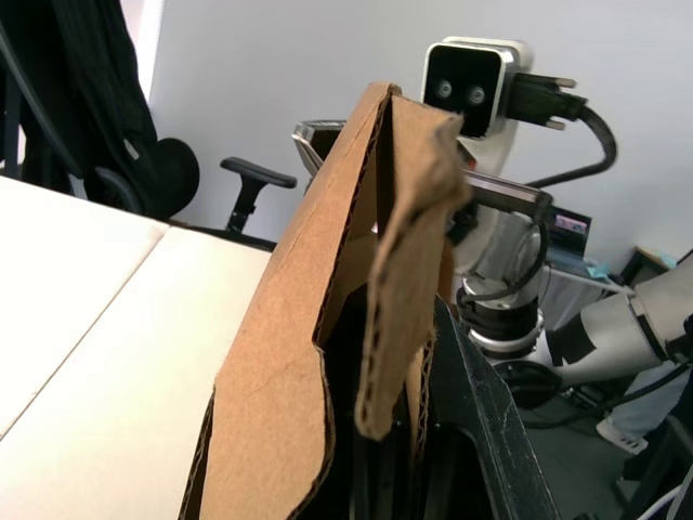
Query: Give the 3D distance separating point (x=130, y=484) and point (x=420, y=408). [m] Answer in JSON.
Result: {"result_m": 0.304}
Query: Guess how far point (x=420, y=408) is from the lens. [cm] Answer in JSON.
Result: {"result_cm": 6.2}
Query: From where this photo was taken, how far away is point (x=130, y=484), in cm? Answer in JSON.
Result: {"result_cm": 28.6}
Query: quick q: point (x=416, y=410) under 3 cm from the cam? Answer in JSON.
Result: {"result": false}
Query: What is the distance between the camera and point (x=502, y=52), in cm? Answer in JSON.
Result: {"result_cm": 18.8}
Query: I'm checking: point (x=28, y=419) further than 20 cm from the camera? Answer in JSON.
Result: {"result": true}
